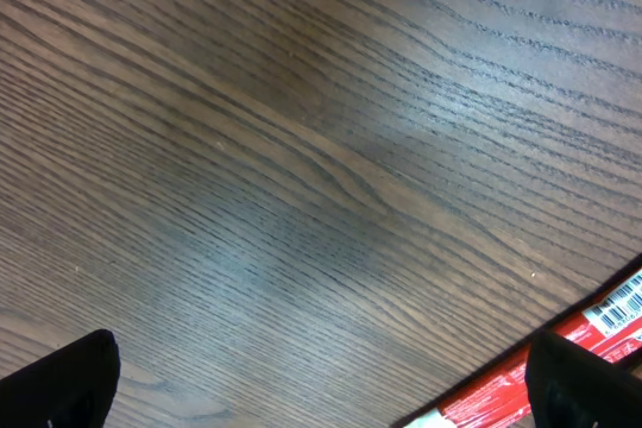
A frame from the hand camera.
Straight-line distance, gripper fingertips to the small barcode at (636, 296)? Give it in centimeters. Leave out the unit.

15.4

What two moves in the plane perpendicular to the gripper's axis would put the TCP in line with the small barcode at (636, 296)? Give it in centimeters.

right: 13.8, down: 3.1

